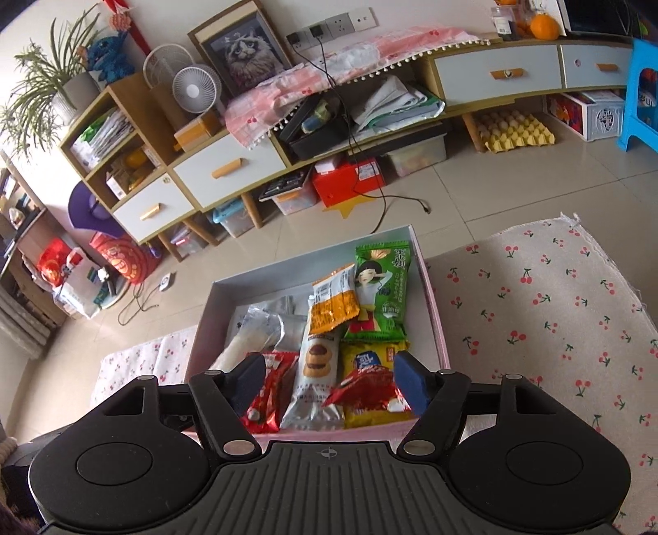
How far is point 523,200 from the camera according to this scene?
2.367 ft

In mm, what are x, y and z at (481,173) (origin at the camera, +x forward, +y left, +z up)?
(854, -485, 353)

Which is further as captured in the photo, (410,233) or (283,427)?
(410,233)

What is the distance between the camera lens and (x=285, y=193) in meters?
1.029

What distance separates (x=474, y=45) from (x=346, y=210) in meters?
0.691

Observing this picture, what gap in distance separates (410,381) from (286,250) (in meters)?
0.925

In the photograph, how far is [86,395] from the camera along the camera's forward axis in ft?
3.410

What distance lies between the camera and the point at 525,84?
0.673 m

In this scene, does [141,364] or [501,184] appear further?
[501,184]

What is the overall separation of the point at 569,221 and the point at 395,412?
0.899 feet

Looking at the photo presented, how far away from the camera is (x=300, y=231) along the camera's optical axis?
103.3cm

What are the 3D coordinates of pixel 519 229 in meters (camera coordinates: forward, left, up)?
(0.284, -0.205, 0.059)

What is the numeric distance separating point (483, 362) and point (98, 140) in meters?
1.255

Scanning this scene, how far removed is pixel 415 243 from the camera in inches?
11.11

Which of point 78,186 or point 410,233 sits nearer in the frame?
point 410,233

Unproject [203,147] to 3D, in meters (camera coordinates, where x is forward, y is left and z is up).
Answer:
(0.864, 0.409, 0.440)

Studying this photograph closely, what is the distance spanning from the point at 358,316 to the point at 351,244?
0.094 metres

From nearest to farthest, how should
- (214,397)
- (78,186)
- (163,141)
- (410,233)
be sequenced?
(214,397) → (410,233) → (163,141) → (78,186)

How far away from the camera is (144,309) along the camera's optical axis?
3.880ft

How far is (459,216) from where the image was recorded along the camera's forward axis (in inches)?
30.77

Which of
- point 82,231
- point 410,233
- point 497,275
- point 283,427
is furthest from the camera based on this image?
point 82,231

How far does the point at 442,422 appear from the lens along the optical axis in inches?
2.56

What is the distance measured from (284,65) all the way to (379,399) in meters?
1.118
